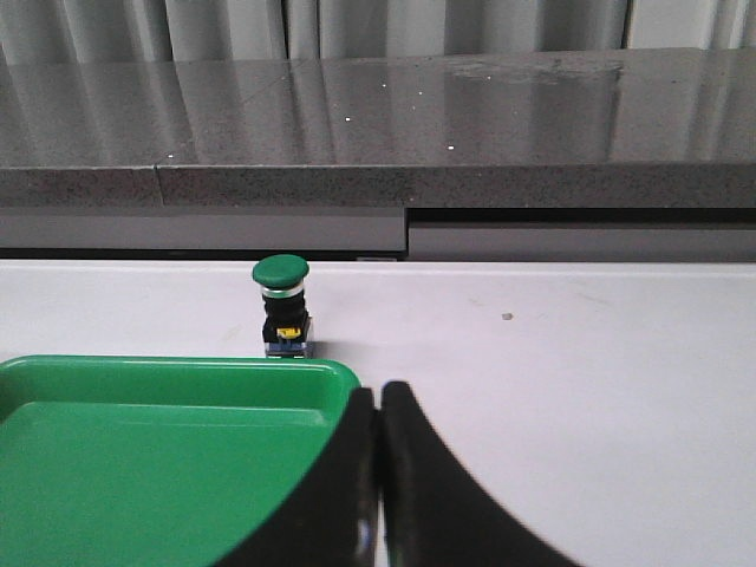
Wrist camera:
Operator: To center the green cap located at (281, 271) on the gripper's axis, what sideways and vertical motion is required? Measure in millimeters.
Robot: Shift 67 millimetres left and 67 millimetres down.
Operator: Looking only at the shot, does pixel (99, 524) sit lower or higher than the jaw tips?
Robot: In the shot, pixel (99, 524) appears lower than the jaw tips.
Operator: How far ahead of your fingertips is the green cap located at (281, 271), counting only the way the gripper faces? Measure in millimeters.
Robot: Around 267 millimetres forward.
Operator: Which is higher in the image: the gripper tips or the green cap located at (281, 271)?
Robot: The green cap located at (281, 271) is higher in the image.
